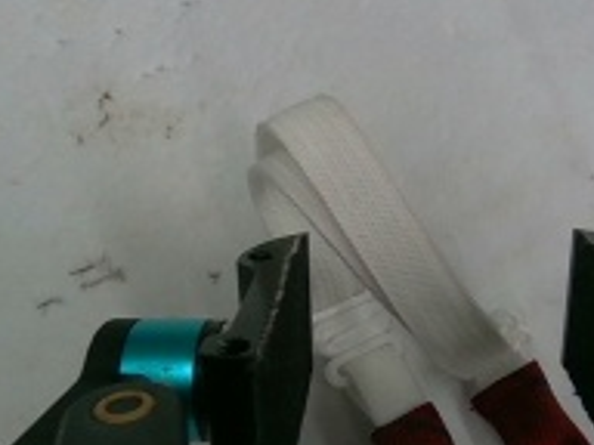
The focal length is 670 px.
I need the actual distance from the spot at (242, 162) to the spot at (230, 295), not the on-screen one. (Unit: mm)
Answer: Approximately 27mm.
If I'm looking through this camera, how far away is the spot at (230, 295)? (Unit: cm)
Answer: That's 12.6cm.
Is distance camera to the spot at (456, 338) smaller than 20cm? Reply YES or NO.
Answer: YES
